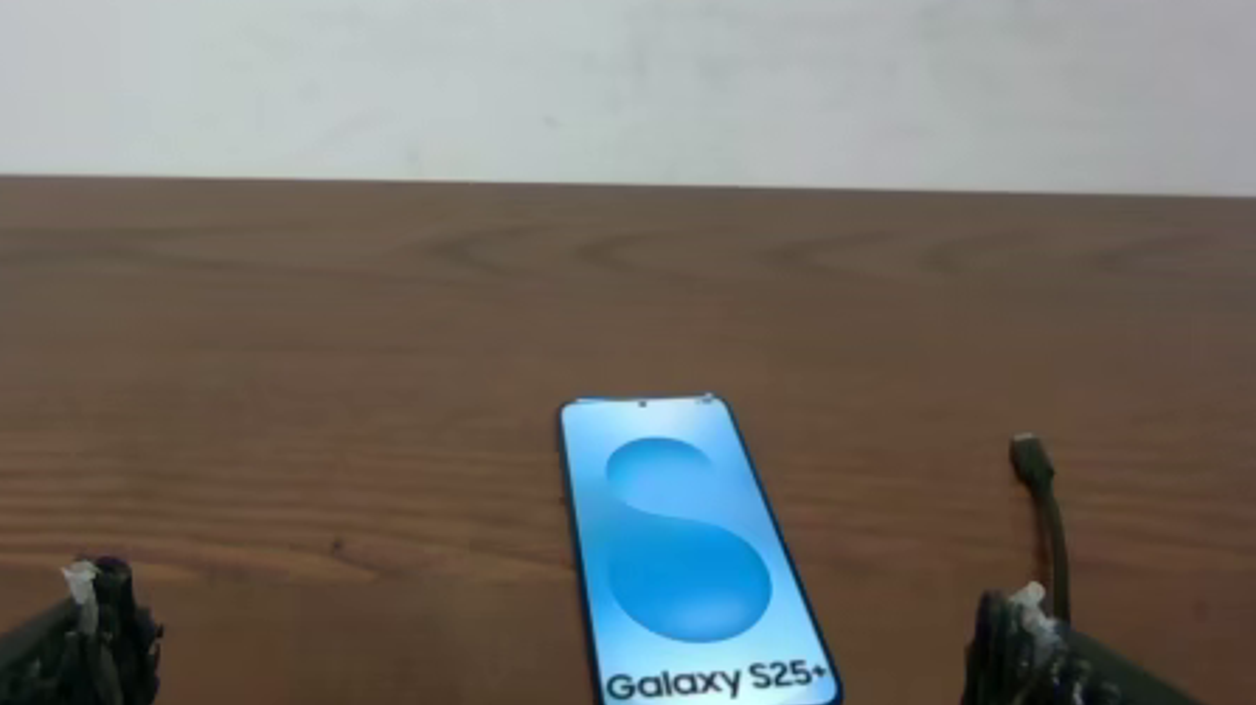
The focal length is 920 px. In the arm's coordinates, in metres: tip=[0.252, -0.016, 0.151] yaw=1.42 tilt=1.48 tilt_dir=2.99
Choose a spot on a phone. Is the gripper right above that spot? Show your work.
Phone: at (695, 560)
Spot straight below the gripper: below the picture
Offset right in the picture ≈ 0.050 m
Offset up in the picture ≈ 0.165 m
Picture right, in the arm's axes = (cos(yaw), sin(yaw)) = (cos(1.42), sin(1.42)) = (0.150, 0.989)
Picture up, in the arm's axes = (-sin(yaw), cos(yaw)) = (-0.989, 0.150)
Move = offset right × picture right + offset up × picture up = 0.050 × (0.150, 0.989) + 0.165 × (-0.989, 0.150) = (-0.156, 0.074) m
Goal = tip + move = (0.252, -0.016) + (-0.156, 0.074) = (0.096, 0.058) m
Length of the move = √((-0.156)² + 0.074²) = 0.173 m
Lined up (within 0.02 m)? 0.173 ≥ 0.02, so no
